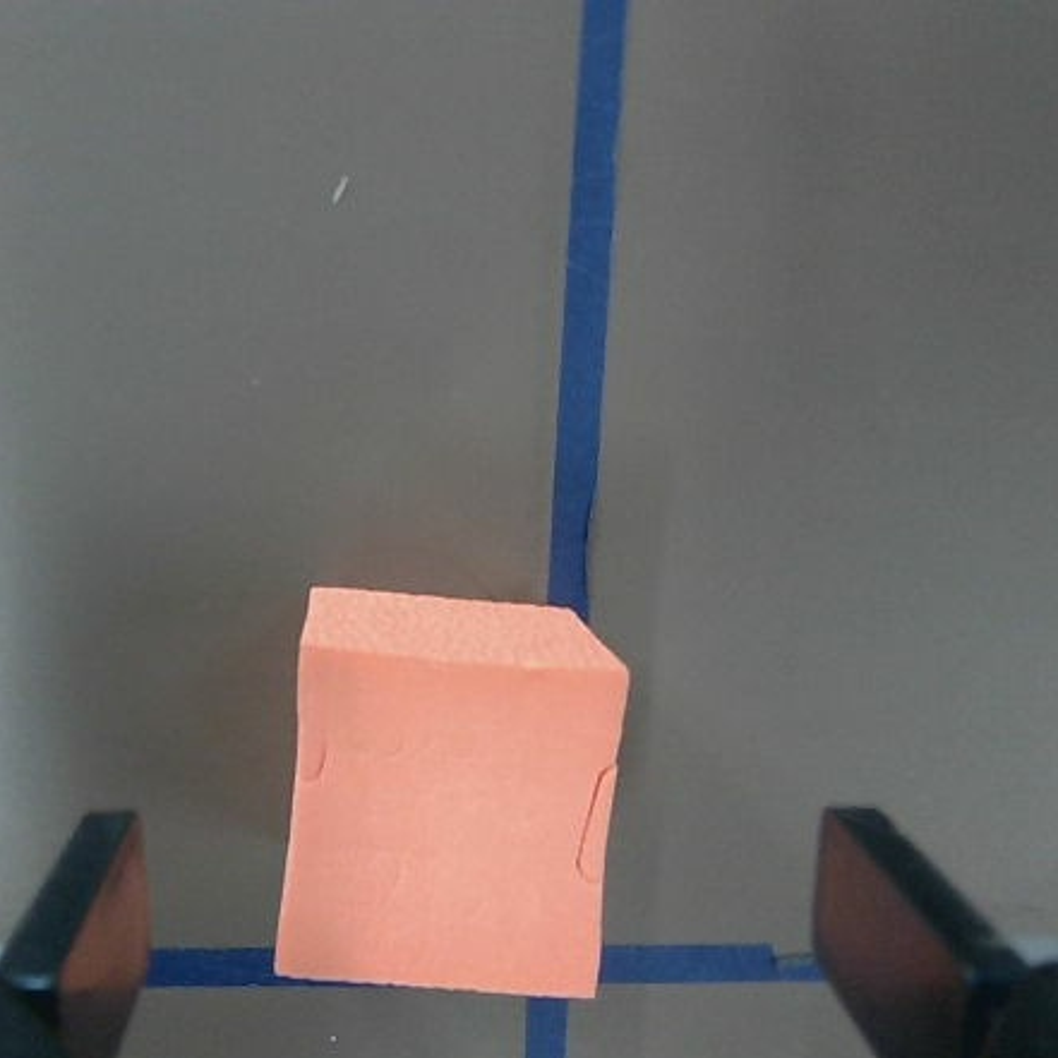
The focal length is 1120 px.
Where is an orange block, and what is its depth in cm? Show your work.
Pixel: (459, 720)
Edge pixels: (297, 781), (610, 806)
Apparent span = sqrt((610 - 297)^2 + (806 - 781)^2) = 314 px
Physical span ≈ 5.5 cm
Depth = focal length * physical span / apparent span = 1120 * 5.5 / 314 = 19.6 cm
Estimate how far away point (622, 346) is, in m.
0.249
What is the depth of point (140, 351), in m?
0.245
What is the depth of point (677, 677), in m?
0.261
